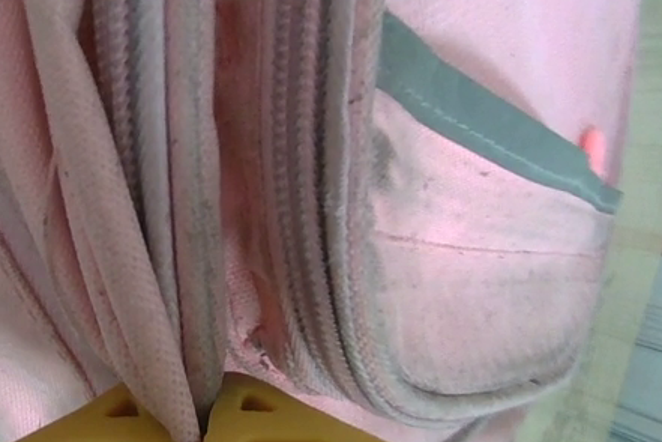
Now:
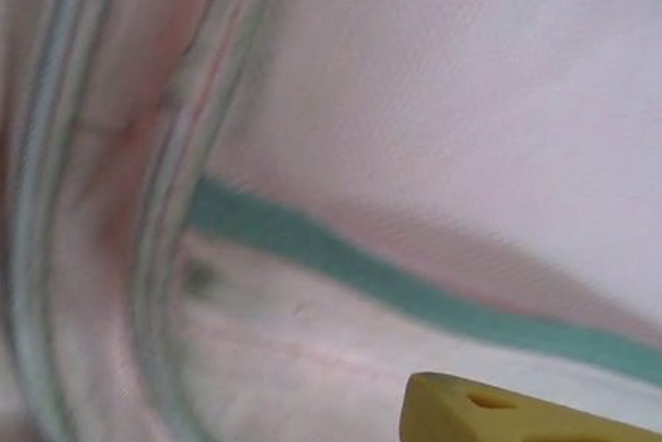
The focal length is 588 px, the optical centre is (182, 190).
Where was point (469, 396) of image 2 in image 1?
on the gripper
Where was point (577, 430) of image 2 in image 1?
on the gripper
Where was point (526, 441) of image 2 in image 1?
on the gripper
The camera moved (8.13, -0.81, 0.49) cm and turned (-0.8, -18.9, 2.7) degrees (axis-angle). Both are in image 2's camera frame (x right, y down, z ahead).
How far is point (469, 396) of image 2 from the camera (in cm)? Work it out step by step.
In image 1: it moves with the camera, so can't triangulate
Estimated depth ≈ 8.1 cm
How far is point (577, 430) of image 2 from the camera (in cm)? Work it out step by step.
In image 1: it moves with the camera, so can't triangulate
Estimated depth ≈ 7.2 cm
